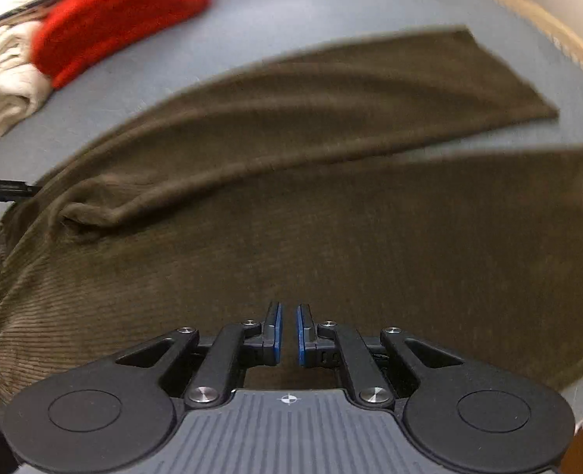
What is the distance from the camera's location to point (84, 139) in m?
0.478

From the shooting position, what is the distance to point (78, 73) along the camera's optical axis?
682 mm

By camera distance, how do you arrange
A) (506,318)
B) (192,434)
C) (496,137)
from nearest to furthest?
(192,434)
(506,318)
(496,137)

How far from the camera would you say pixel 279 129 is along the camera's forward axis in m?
0.316

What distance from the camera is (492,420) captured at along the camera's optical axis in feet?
0.135

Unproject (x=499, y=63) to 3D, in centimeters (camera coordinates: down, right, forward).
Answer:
(-28.0, 33.5, 31.9)

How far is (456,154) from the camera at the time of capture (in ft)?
0.885

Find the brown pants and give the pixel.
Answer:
(332, 222)

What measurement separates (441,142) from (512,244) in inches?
5.23

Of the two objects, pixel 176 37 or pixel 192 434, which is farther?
pixel 176 37

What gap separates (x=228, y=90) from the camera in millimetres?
372

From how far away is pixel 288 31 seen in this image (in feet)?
1.524

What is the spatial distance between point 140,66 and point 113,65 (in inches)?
7.47

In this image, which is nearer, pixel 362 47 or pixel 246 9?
pixel 362 47

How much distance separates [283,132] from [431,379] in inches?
11.69

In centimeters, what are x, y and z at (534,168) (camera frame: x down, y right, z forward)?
(-7.8, 27.4, 24.0)

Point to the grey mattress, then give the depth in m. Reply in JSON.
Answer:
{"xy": [313, 16], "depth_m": 0.481}

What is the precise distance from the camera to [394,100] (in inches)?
12.15

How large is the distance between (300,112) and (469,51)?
1.042ft
